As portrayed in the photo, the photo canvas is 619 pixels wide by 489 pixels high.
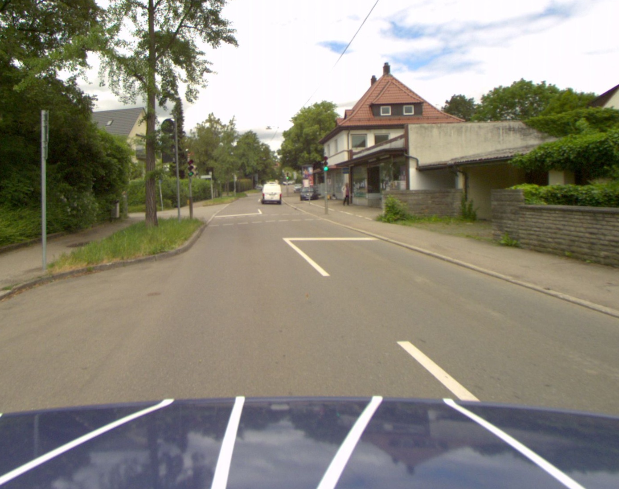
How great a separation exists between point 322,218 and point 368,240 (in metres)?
7.97

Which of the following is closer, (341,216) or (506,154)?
(506,154)

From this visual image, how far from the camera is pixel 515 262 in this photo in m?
8.89

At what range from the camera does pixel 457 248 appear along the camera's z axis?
1075 centimetres

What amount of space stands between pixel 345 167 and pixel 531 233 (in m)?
25.3

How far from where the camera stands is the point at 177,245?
10241mm

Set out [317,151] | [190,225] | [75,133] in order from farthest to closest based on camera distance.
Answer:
[317,151] > [190,225] > [75,133]

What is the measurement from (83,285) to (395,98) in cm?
3468

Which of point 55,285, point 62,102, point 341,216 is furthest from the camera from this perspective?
point 341,216

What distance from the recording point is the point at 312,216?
22231 mm

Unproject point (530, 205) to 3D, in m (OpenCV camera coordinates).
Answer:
(4.61, -0.92, 9.68)

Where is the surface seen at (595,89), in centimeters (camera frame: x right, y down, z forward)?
(3221, -1825, 5152)

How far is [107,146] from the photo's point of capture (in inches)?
543

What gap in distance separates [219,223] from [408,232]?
9058 millimetres

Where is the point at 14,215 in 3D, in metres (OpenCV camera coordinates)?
(-8.77, -0.78, 10.69)

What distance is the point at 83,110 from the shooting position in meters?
12.1

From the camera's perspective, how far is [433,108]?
37.3 metres

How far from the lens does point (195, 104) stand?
11118 millimetres

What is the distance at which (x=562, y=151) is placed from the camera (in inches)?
474

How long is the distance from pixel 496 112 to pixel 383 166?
57.5 m

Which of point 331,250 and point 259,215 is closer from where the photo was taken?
point 331,250

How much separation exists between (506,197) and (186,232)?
8.69 m

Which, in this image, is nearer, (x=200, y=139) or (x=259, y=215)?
(x=259, y=215)
